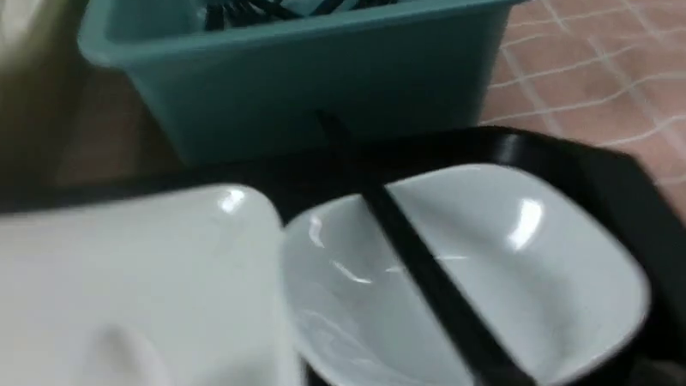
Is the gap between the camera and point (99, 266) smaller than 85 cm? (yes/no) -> Yes
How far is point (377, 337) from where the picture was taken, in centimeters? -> 33.6 cm from the camera.
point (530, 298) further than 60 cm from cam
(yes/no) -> No
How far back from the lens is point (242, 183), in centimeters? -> The depth is 43.6 cm.
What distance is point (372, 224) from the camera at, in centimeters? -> Point (372, 224) sits about 36.5 cm away.
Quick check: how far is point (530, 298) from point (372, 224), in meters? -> Somewhere around 0.078 m.
